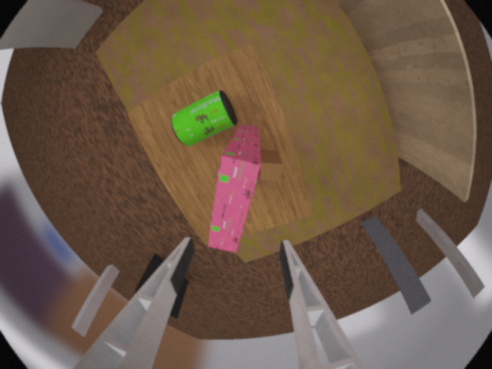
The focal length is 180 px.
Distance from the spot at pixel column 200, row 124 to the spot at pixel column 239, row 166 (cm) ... 17 centimeters
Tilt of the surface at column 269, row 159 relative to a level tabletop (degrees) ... 89 degrees
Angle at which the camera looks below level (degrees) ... 63 degrees
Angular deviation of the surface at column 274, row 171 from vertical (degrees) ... 90 degrees
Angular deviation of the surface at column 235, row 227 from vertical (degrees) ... 90 degrees
